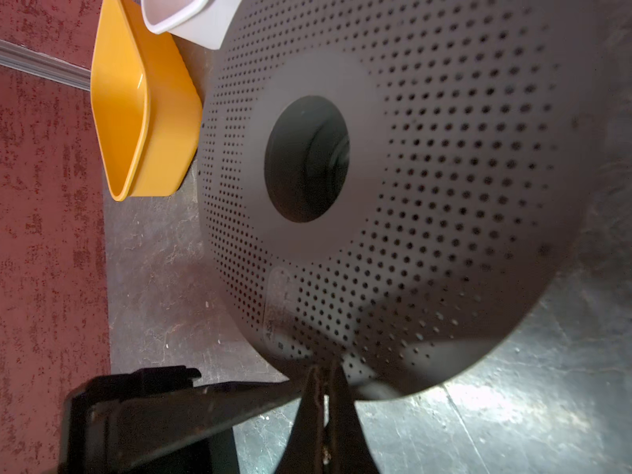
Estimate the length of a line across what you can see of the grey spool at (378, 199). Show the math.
Actual span ~ 18.6 cm
Opposite edges: (200, 199), (587, 199)
Span in pixels = 587 - 200 = 387 px
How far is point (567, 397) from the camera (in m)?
0.115
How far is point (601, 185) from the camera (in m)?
0.108
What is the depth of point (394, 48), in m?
0.093
